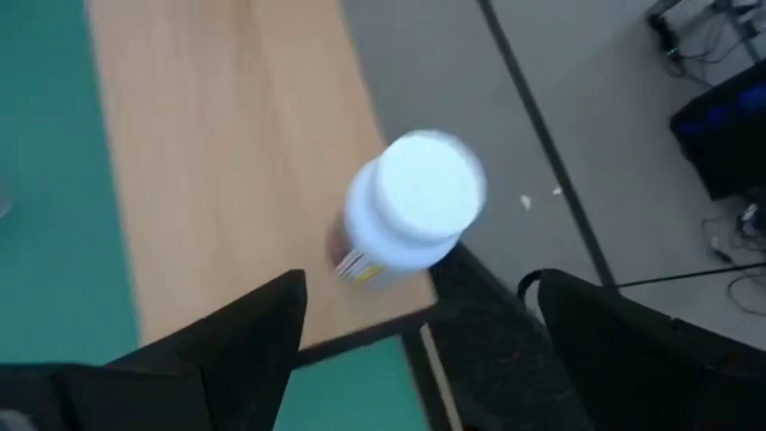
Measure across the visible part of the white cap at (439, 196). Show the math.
Physical size ≈ 5.0 cm
Opposite edges: (389, 146), (469, 226)
Apparent size = sqrt((469 - 389)^2 + (226 - 146)^2) = 113 px
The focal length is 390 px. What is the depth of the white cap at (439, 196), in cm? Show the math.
Depth = focal length * physical size / apparent size = 390 * 5.0 / 113 = 17.3 cm
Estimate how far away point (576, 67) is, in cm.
175.6
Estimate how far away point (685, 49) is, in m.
1.93
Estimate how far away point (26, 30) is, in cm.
41.3
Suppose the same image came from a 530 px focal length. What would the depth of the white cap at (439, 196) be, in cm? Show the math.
Depth = focal length * physical size / apparent size = 530 * 5.0 / 113 = 23.5 cm
